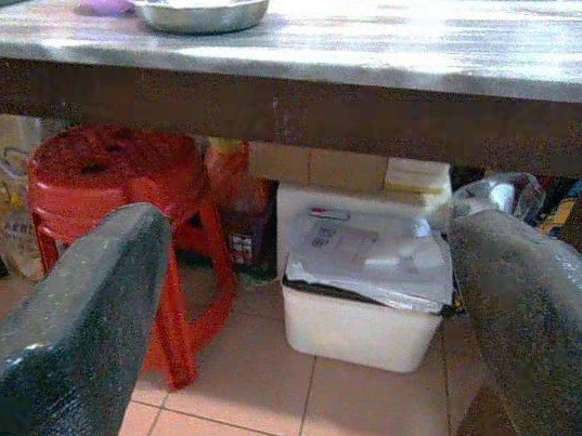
How far is the spot at pixel [67, 295] from me, looking through this camera?
Answer:
6.3 cm.
So how far away from us is the spot at pixel [416, 211] in this picture?
Answer:
94.8 cm.
What's the distance from my viewpoint to the spot at pixel [537, 253]?
Answer:
7.7 cm.
What's the camera's distance to the spot at pixel [283, 322]?
Answer:
105.8 cm.
Distance to the spot at pixel [382, 118] exceeds distance to the spot at pixel [542, 87] by how much?
Answer:
7.1 cm.
For this image, is the spot at pixel [396, 133] less than 18 cm away from the camera?
Answer:
No.
